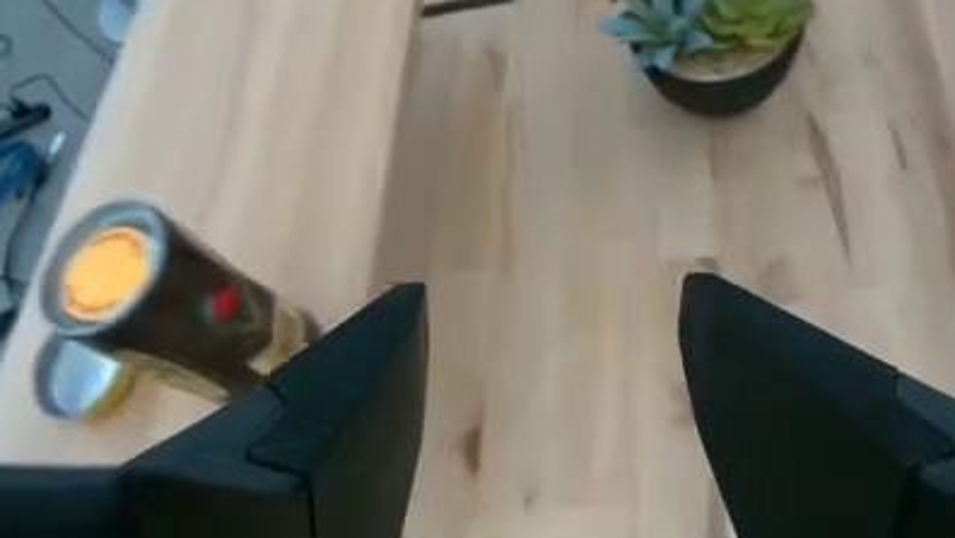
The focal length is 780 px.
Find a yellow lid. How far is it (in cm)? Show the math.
Position in the image: (104, 273)
Edges: (65, 307), (146, 238)
Size in the image = sqrt((146 - 65)^2 + (307 - 238)^2) = 106 px
Real size ≈ 3.3 cm
Distance = focal length * real size / size in the image = 780 * 3.3 / 106 = 24.3 cm
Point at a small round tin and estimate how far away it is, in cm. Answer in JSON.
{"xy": [83, 382], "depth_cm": 34.5}
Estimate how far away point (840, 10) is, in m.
0.505
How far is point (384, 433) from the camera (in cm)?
8.0
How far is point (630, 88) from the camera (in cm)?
52.6
